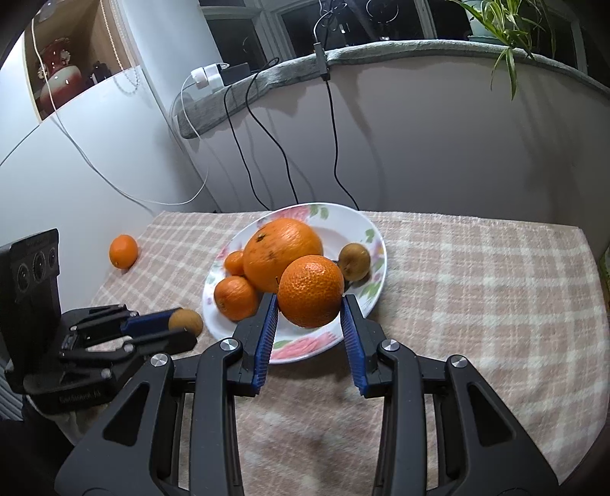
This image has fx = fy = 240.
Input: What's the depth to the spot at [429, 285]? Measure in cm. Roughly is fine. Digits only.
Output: 18
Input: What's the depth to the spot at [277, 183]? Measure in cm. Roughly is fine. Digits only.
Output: 54
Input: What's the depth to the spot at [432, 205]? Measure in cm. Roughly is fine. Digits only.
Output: 42
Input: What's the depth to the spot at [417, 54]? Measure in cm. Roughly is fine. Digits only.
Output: 23
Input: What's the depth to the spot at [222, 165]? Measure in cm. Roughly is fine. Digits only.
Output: 56
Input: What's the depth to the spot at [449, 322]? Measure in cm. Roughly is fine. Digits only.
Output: 15
